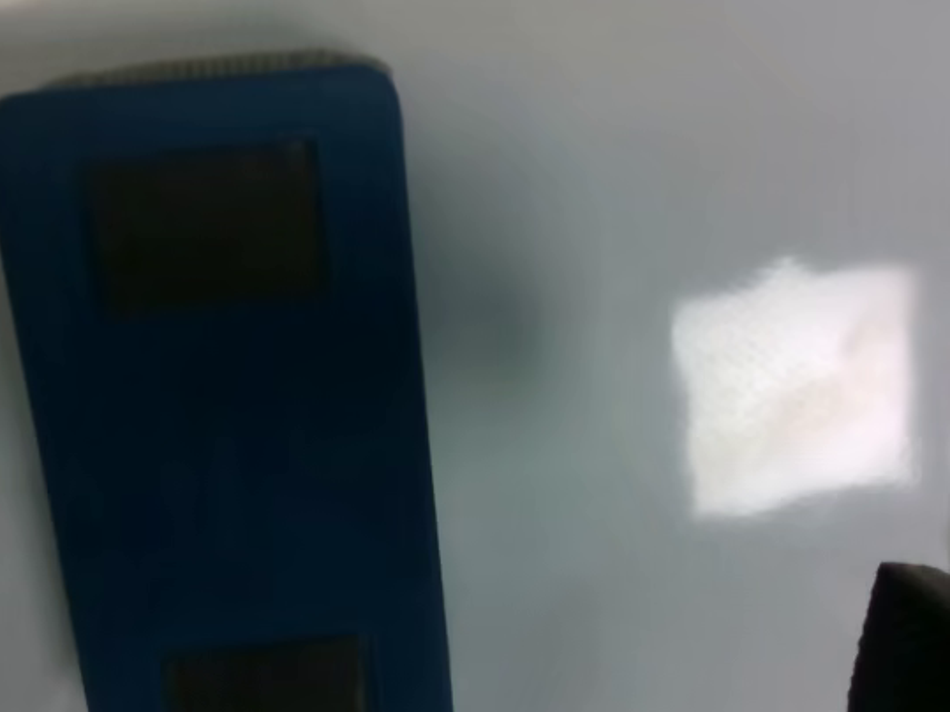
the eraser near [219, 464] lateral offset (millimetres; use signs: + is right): -28
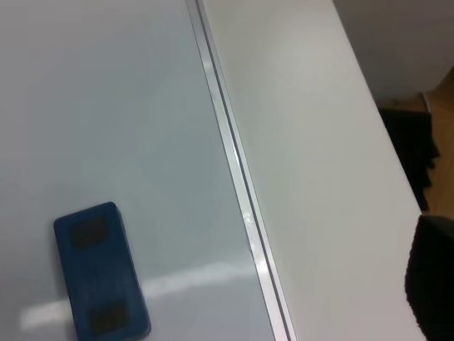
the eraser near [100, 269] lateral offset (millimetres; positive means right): -73
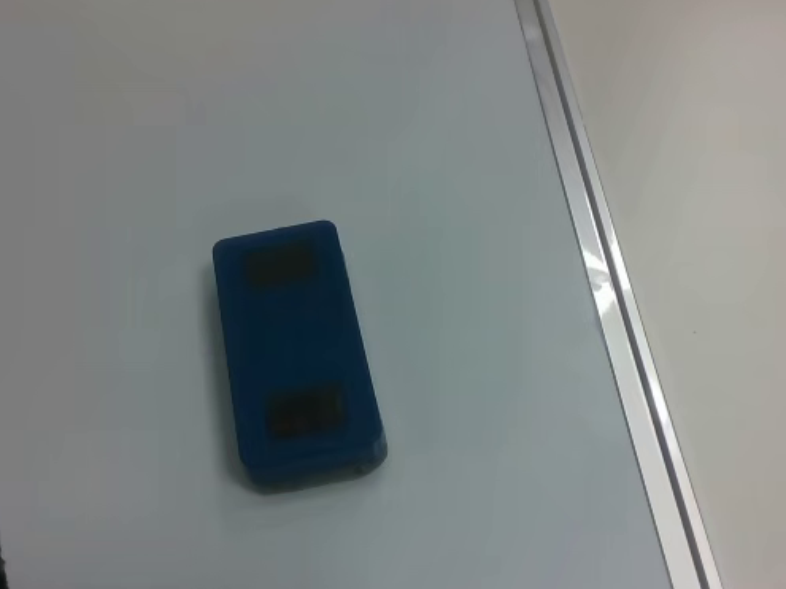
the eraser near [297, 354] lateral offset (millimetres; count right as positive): -35
